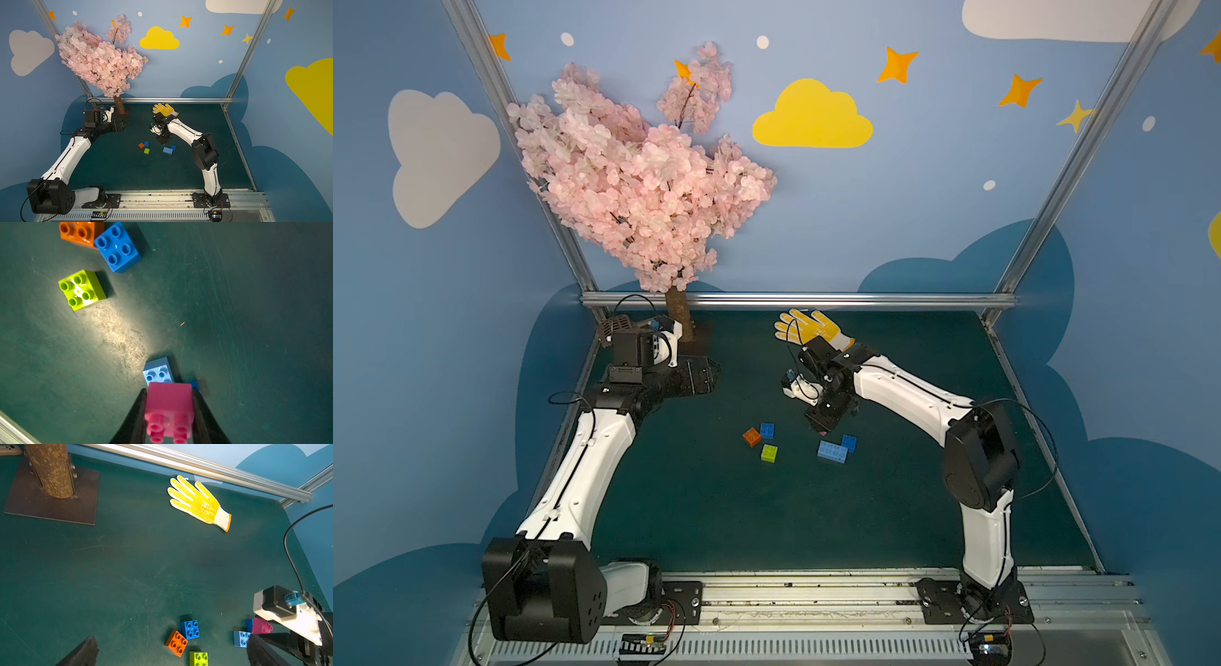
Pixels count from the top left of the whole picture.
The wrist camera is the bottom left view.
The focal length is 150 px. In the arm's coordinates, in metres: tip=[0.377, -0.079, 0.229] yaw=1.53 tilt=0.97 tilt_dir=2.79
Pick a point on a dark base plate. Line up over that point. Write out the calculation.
Dark base plate: pixel (51, 504)
Where the gripper would land: (125, 626)
Offset right in the picture ≈ -0.169 m
Offset up in the picture ≈ 0.205 m
Picture right, in the arm's axes = (cos(yaw), sin(yaw)) = (cos(1.53), sin(1.53)) = (0.041, 0.999)
Picture up, in the arm's axes = (-sin(yaw), cos(yaw)) = (-0.999, 0.041)
Move = offset right × picture right + offset up × picture up = -0.169 × (0.041, 0.999) + 0.205 × (-0.999, 0.041) = (-0.212, -0.160) m
Target = tip + move = (0.377, -0.079) + (-0.212, -0.160) = (0.165, -0.239) m
Distance to move = √((-0.212)² + (-0.160)²) = 0.266 m
Lined up before the move (within 0.02 m)? 0.266 ≥ 0.02, so no
